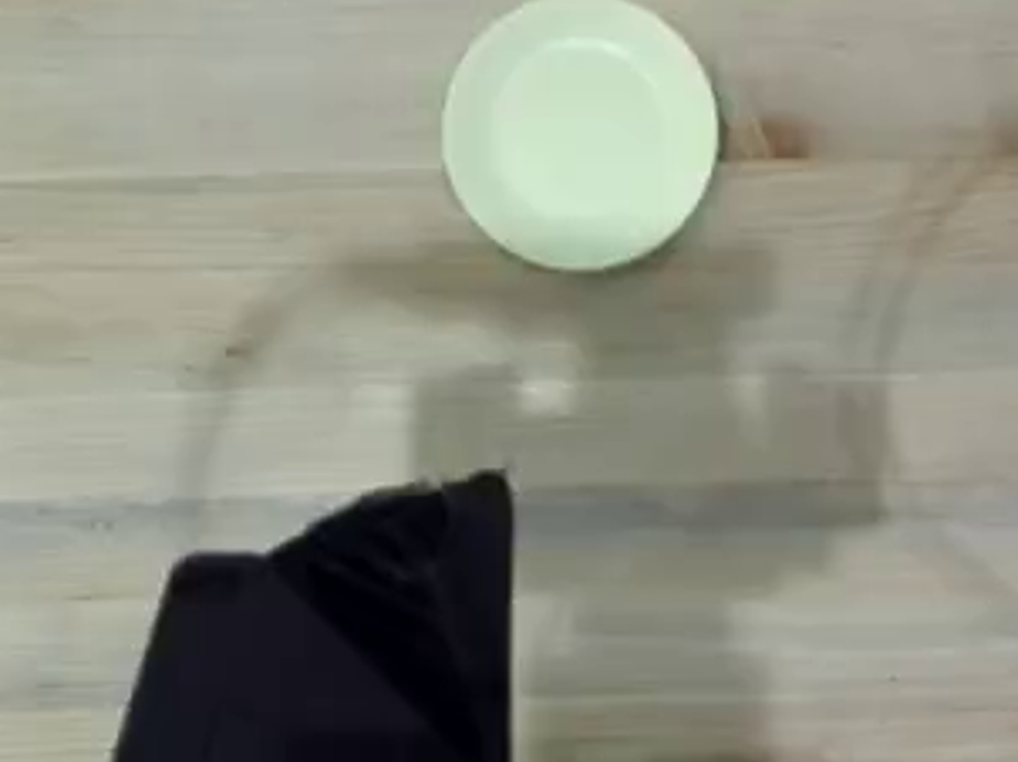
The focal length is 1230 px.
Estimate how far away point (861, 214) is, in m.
0.525
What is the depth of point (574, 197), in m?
0.522
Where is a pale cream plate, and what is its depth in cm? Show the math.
Pixel: (578, 126)
Edge pixels: (443, 133), (716, 133)
Span in pixels = 716 − 443 = 273 px
Physical span ≈ 11.5 cm
Distance from the camera = focal length × physical span / span in pixels = 1230 × 11.5 / 273 = 51.8 cm
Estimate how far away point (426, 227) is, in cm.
52.7
